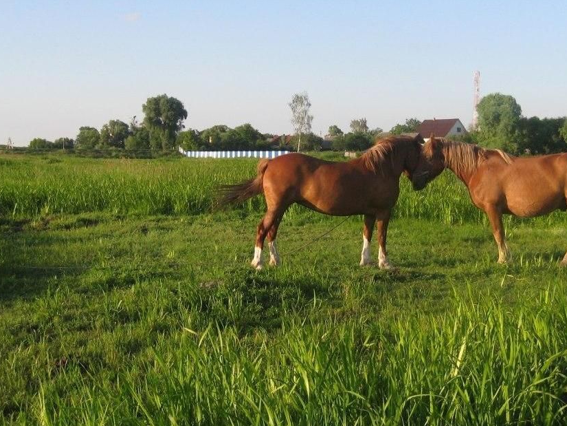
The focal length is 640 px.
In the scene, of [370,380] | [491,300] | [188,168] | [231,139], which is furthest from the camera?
[231,139]

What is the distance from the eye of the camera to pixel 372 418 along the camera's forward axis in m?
2.43

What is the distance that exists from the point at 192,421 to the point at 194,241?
6.80m

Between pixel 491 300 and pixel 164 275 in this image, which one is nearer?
pixel 491 300

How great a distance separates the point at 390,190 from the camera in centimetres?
734

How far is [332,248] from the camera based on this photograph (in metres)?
8.71

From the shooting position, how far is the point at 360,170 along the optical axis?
7.27 metres

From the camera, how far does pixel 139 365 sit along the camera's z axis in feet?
13.5

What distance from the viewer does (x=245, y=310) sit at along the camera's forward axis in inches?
208

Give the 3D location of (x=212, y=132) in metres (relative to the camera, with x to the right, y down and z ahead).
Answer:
(-6.81, -7.81, 62.88)

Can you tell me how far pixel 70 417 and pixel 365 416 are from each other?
129 cm

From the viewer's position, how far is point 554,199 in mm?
7566

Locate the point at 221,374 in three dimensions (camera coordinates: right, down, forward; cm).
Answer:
(-28, 75, 303)

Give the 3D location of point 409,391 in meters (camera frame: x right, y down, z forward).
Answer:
(0.54, 0.76, 2.72)

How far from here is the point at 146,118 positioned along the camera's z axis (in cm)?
6165

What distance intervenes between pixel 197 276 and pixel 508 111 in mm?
47597

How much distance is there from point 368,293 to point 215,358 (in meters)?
2.80

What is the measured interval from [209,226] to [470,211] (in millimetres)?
4971

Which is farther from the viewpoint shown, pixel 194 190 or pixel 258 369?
pixel 194 190

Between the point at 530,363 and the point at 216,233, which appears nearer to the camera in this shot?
the point at 530,363

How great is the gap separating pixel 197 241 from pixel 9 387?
18.7ft

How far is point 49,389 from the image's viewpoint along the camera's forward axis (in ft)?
10.5

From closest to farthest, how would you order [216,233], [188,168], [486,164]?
[486,164] → [216,233] → [188,168]
